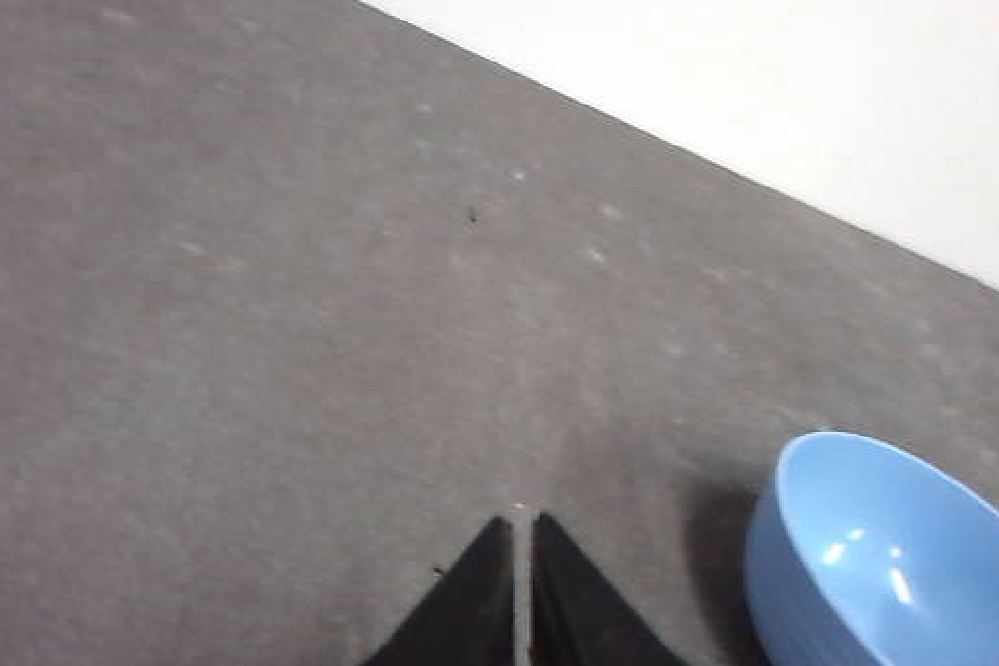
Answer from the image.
Input: Along the tool's pointing axis, how far past the tip is the blue bowl at (939, 624)? Use a full sentence.
Output: The along-axis distance from the fingertips to the blue bowl at (939, 624) works out to 17.0 cm.
Input: what correction lines the end effector up with the blue bowl at (939, 624)? horizontal and vertical
Use a full sentence.
Output: Along its own axes, the gripper should go toward the blue bowl at (939, 624) by 15.5 cm right and 15.0 cm down.
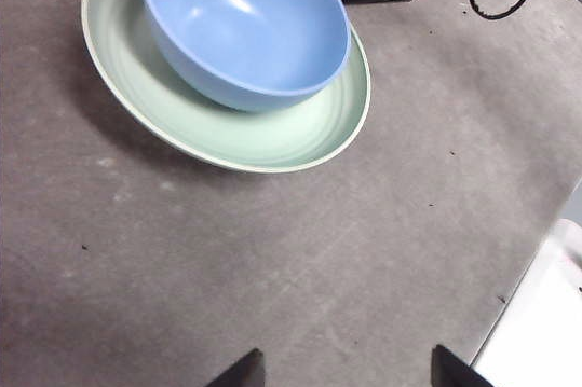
Input: Along the tool's pointing axis, how far past the tip is the blue bowl at (246, 37)? Use a full sentence.
Output: The along-axis distance from the fingertips to the blue bowl at (246, 37) works out to 33.0 cm.
Input: what correction lines the end effector up with the blue bowl at (246, 37)? horizontal and vertical
Use a full sentence.
Output: Along its own axes, the gripper should go toward the blue bowl at (246, 37) by 8.5 cm left and 8.9 cm up.
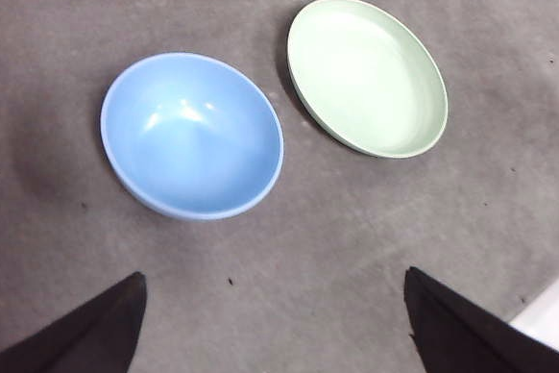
Input: Along the tool's pointing axis, how far past the tip is the shallow sage-green plate at (366, 76)? Use a full sentence.
Output: The along-axis distance from the fingertips to the shallow sage-green plate at (366, 76) works out to 40.1 cm.
Input: what correction lines the end effector up with the shallow sage-green plate at (366, 76)? horizontal and vertical
Use a full sentence.
Output: Along its own axes, the gripper should go toward the shallow sage-green plate at (366, 76) by 10.1 cm right and 0.5 cm up.
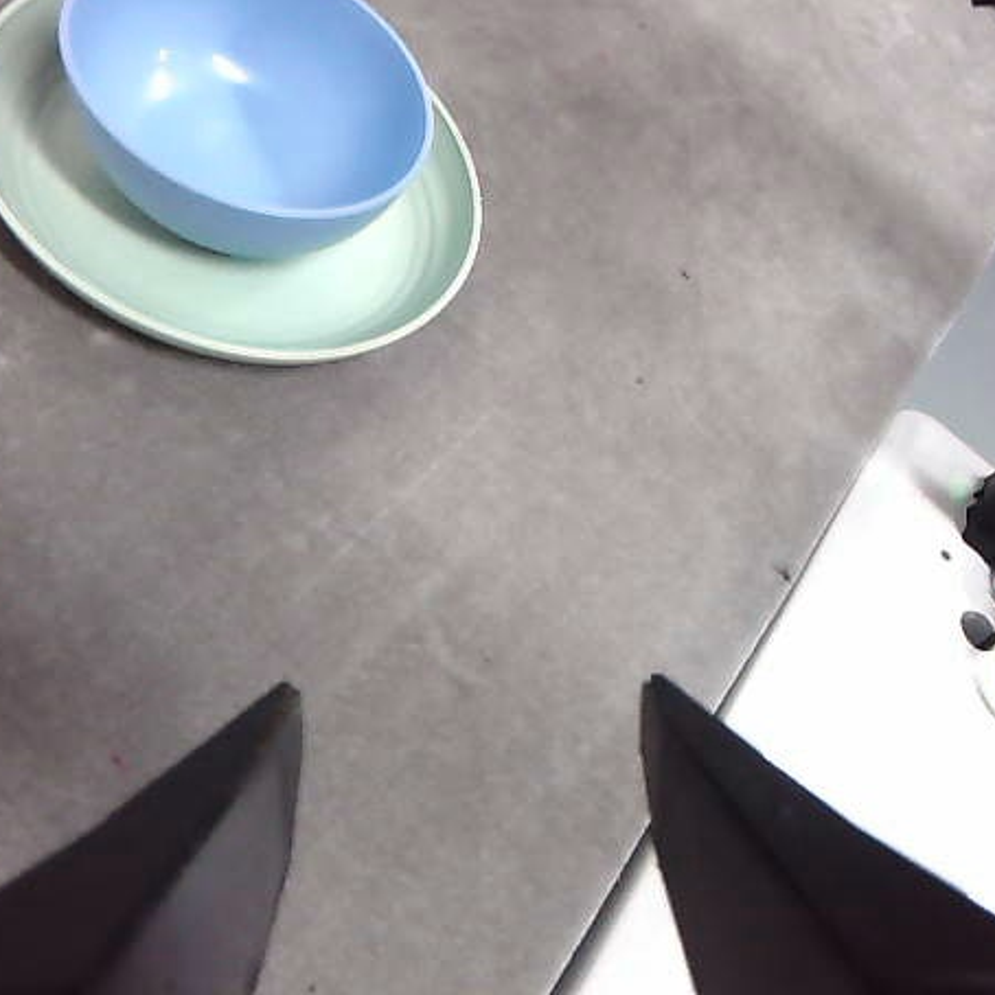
Input: Along the tool's pointing axis, how far past the tip is the plate at (395, 272)? Use a full sentence.
Output: The along-axis distance from the fingertips to the plate at (395, 272) works out to 31.9 cm.
Input: what correction lines the end effector up with the plate at (395, 272)? horizontal and vertical
Use a full sentence.
Output: Along its own axes, the gripper should go toward the plate at (395, 272) by 3.4 cm left and 0.2 cm up.
